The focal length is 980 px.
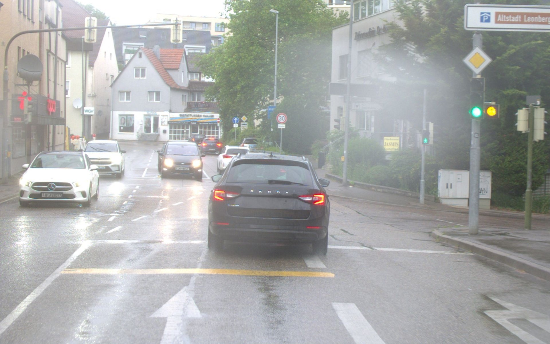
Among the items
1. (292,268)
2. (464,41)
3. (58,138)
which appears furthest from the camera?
(58,138)

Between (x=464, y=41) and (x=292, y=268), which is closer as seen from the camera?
(x=292, y=268)

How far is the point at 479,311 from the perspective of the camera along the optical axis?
32.4ft

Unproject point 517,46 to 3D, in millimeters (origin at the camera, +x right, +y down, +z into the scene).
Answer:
(9169, -4559, 36882)

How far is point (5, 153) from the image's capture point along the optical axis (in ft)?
123

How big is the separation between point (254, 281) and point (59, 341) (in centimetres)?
375

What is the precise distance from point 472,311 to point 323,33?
195ft

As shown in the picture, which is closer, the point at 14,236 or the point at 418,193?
the point at 14,236

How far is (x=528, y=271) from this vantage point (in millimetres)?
13757

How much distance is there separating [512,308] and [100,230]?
9.86 m

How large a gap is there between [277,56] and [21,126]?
29.2 meters

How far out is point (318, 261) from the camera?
543 inches

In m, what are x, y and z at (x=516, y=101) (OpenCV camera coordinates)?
(9.16, -2.53, 37.03)

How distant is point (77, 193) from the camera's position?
25.2 metres

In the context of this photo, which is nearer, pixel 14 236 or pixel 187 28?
pixel 14 236

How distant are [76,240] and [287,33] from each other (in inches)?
2270

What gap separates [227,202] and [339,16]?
6146 cm

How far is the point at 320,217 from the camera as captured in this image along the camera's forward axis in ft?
43.7

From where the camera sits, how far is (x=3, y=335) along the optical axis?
7.98 m

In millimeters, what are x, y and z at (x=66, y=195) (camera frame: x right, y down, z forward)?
(-5280, 685, 25017)

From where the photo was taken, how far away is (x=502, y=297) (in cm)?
1106

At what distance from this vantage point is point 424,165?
132 ft

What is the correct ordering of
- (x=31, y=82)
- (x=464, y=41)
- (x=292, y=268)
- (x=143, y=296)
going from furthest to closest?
(x=31, y=82) > (x=464, y=41) > (x=292, y=268) > (x=143, y=296)
